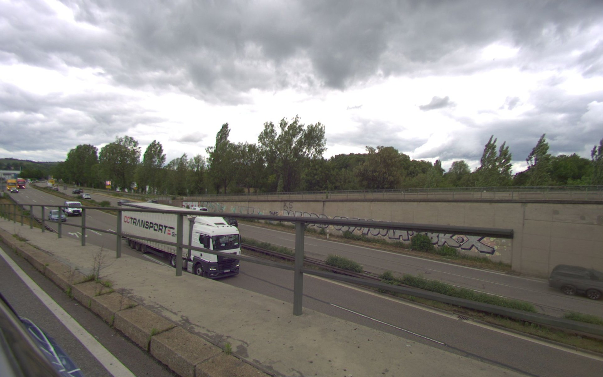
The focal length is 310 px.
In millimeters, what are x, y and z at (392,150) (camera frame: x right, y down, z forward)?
(14475, -5500, 47428)

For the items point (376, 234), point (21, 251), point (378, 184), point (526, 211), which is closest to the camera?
point (21, 251)

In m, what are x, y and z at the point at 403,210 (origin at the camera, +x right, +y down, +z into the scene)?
(11.79, 2.42, 34.55)

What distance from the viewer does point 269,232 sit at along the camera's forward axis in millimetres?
43806

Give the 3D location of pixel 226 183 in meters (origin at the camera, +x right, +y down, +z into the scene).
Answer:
(-17.21, -1.05, 76.49)

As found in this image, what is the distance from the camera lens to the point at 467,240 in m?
30.3

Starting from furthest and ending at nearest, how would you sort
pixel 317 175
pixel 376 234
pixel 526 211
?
pixel 317 175, pixel 376 234, pixel 526 211

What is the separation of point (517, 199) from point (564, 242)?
345 inches

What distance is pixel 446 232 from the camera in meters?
31.6

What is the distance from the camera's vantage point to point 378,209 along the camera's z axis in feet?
120

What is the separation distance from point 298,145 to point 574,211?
4447 cm

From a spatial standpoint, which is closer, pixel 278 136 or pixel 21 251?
pixel 21 251

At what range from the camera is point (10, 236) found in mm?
10650

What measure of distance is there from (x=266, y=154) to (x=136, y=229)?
124 feet

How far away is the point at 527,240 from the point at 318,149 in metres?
48.2

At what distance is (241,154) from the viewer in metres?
64.8

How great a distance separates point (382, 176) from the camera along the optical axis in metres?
45.6

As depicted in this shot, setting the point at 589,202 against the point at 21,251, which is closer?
the point at 21,251

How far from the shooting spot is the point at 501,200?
2845 centimetres

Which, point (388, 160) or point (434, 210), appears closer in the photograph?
point (434, 210)

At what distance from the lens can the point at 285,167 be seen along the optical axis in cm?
6492

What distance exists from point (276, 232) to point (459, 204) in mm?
23480

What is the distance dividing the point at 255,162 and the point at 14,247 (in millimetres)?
57629
